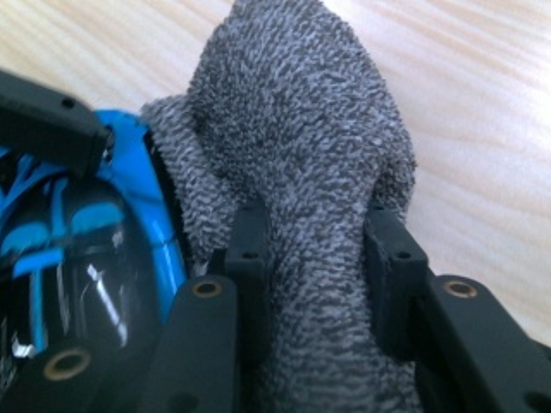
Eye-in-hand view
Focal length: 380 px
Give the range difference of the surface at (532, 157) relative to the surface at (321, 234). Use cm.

~6.1 cm

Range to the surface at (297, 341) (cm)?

~6.9 cm

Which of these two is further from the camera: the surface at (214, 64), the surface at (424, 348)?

the surface at (214, 64)

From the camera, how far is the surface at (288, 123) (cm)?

~8.1 cm

